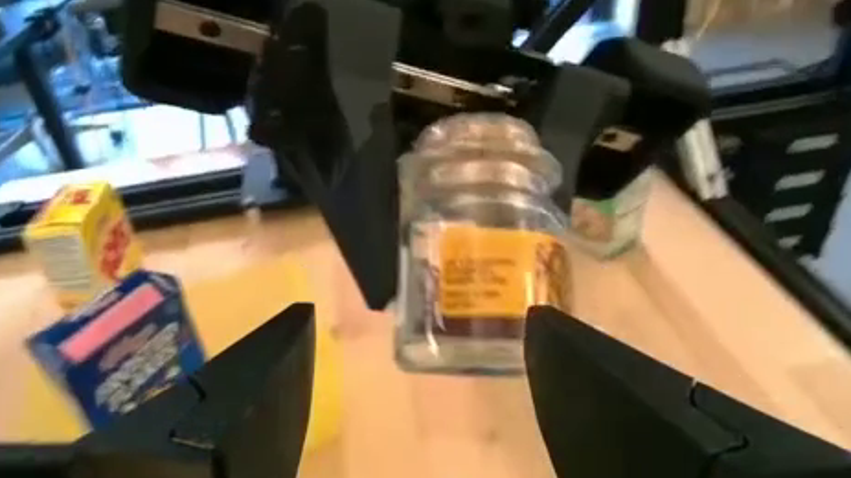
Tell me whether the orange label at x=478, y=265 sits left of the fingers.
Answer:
No
